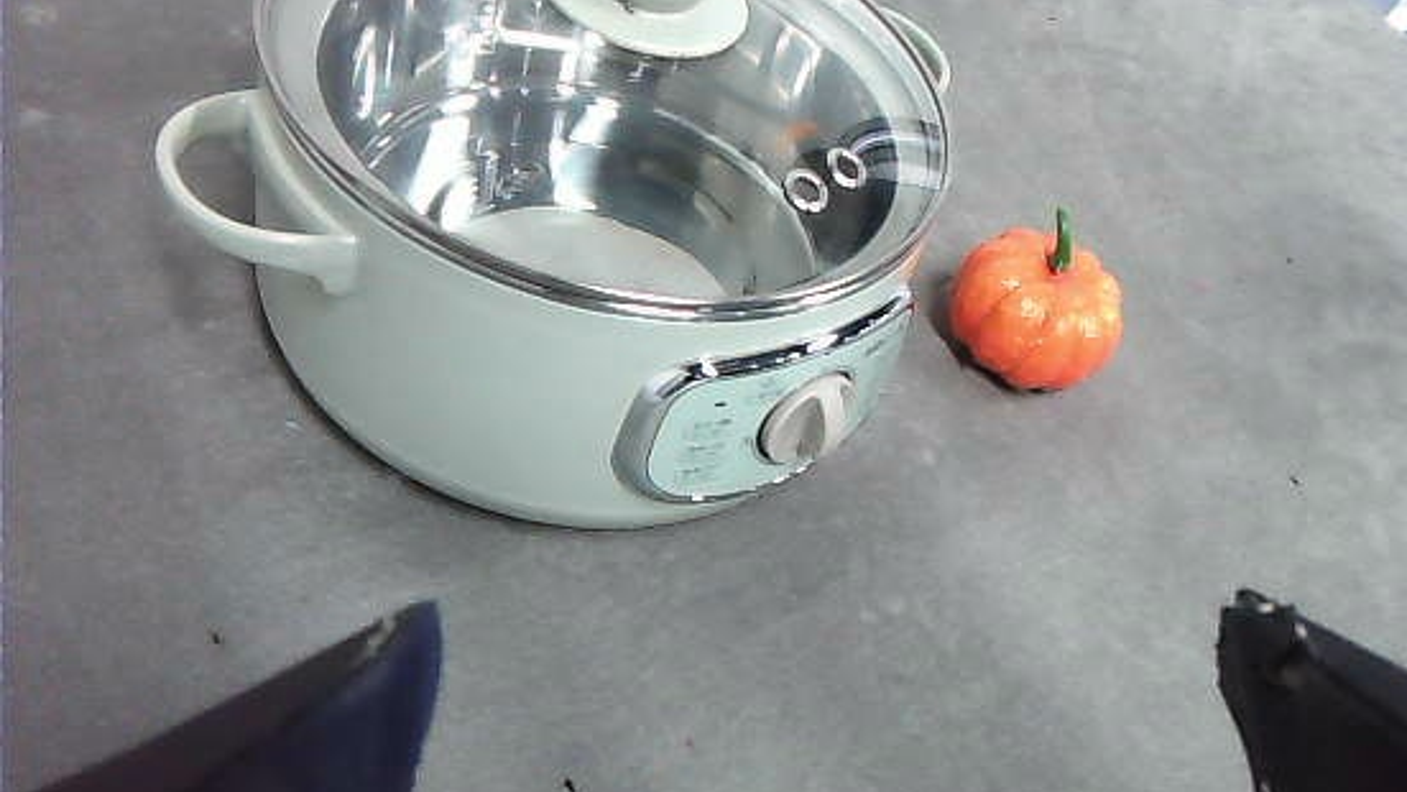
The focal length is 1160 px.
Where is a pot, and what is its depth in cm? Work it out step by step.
Position in the image: (489, 361)
Opposite edges: (253, 4), (879, 380)
Apparent size = sqrt((879 - 253)^2 + (380 - 4)^2) = 730 px
Actual size ≈ 23.7 cm
Distance from the camera = focal length * actual size / apparent size = 1160 * 23.7 / 730 = 37.7 cm
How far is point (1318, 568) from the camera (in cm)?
55.3
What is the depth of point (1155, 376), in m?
0.607
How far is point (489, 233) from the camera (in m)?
0.512
